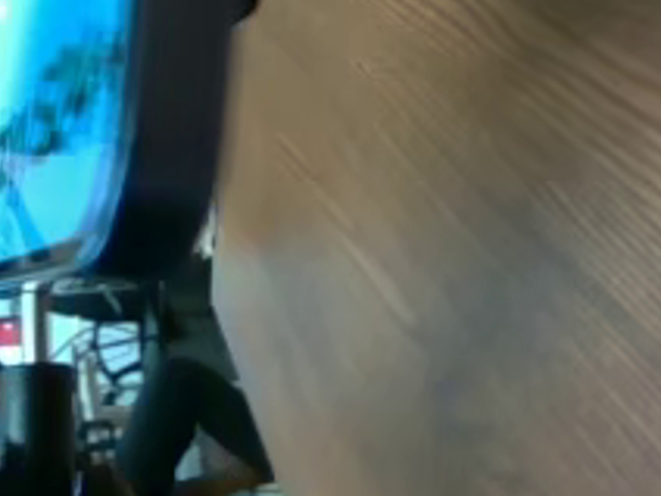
Taking depth into account, what's the distance between the point at <444, 4> and the point at <313, 104>?
7 inches
Which is the more distant of the point at <313, 104> and the point at <547, 478>?
the point at <313, 104>
Work out whether the point at <540, 394> or the point at <372, 494> is the more distant one.
the point at <372, 494>
Estimate depth: the point at <444, 4>.
17 inches
Which is at a greater distance from the camera, the point at <372, 198> or the point at <313, 329>?
the point at <313, 329>
